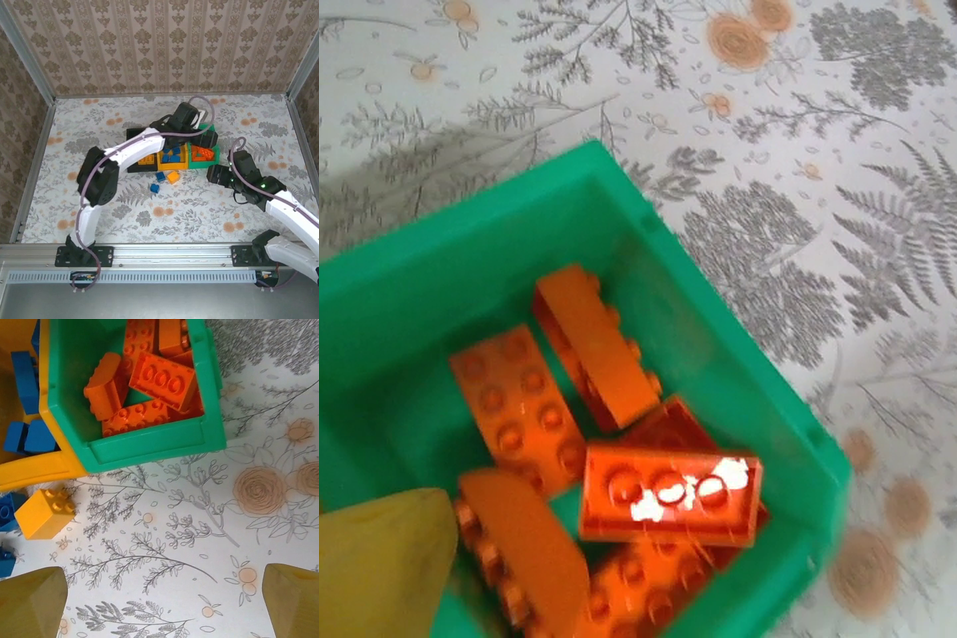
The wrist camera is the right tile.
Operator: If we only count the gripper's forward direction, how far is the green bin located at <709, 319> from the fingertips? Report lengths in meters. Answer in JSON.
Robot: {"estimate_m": 0.083}
